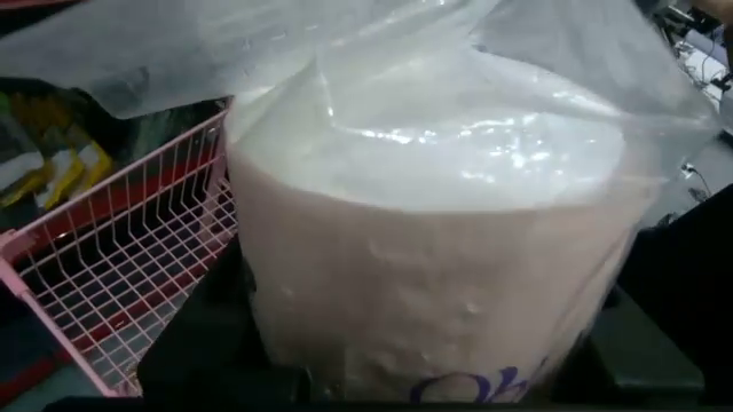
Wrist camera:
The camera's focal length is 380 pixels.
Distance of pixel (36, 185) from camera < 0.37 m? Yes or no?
no

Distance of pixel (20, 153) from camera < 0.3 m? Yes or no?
no

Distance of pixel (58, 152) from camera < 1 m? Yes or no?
yes

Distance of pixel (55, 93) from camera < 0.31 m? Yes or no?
no

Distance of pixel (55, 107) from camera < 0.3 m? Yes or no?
no

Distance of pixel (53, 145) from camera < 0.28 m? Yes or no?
no

